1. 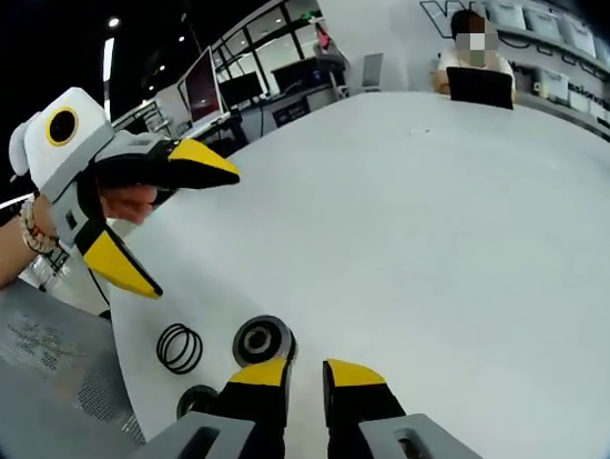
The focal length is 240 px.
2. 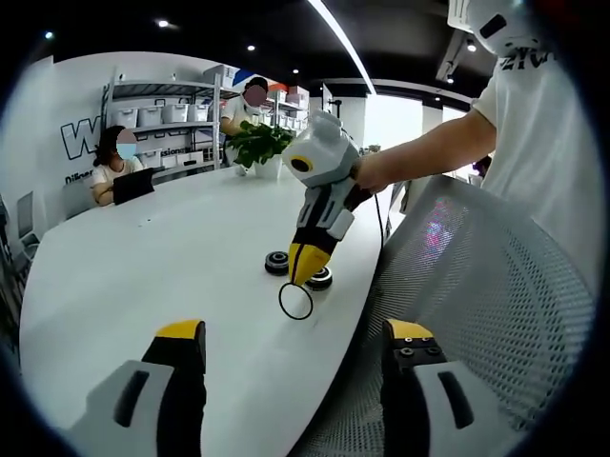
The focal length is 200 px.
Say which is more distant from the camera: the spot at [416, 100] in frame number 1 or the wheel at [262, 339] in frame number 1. spot at [416, 100] in frame number 1
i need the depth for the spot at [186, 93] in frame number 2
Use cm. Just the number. 197.9
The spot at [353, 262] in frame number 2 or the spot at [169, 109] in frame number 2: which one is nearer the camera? spot at [353, 262] in frame number 2
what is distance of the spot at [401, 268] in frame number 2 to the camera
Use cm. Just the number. 28.5
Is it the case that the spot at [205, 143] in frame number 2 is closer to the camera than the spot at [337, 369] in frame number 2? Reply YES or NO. NO.
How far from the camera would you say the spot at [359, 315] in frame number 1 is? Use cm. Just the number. 15.1
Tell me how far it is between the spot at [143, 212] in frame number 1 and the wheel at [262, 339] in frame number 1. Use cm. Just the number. 15.0
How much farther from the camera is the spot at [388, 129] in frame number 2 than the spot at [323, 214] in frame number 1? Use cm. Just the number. 453.0
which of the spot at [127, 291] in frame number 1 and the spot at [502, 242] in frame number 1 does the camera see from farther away spot at [127, 291] in frame number 1
